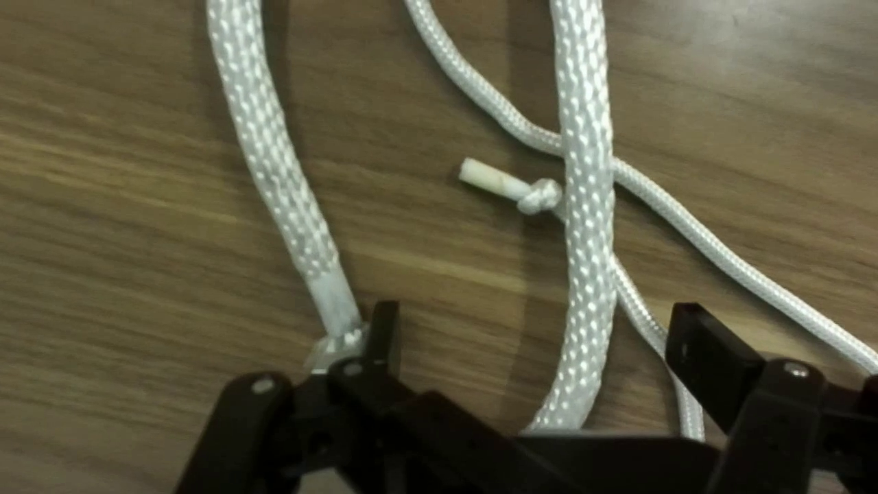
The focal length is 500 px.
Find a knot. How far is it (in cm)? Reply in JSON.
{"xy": [544, 196], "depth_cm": 15.1}
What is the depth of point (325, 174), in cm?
15.4
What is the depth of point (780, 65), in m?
0.154
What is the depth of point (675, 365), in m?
0.156
